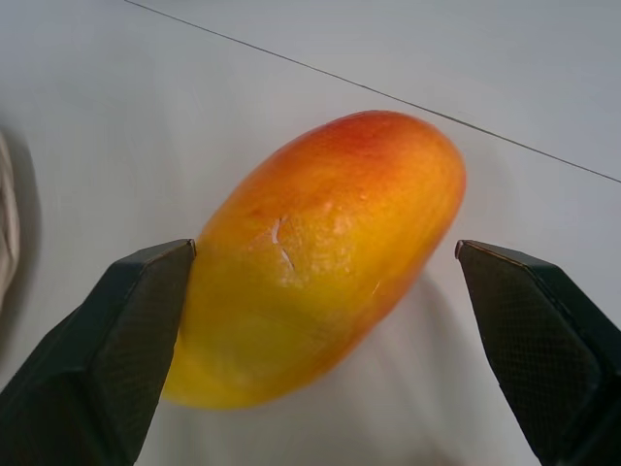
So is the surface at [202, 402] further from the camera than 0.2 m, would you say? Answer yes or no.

No

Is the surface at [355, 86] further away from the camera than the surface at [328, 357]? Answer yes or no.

Yes

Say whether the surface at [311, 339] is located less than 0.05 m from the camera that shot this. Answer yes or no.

No

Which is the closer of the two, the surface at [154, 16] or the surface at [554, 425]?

The surface at [554, 425]

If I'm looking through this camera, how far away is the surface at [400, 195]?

Roughly 0.094 m

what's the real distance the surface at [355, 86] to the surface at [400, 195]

Roughly 0.109 m

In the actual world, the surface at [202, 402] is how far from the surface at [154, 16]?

Roughly 0.234 m

